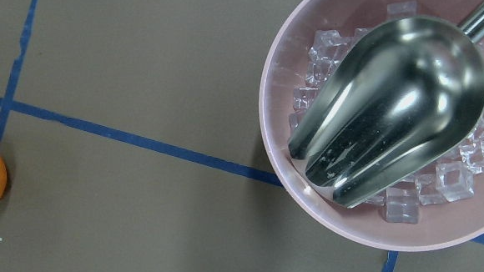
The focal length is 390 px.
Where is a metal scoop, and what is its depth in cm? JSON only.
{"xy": [403, 98], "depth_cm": 26.7}
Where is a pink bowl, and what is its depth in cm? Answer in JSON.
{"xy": [351, 2], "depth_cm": 30.3}
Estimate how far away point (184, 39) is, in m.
0.372
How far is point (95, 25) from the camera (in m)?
0.380
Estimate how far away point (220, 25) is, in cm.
37.0
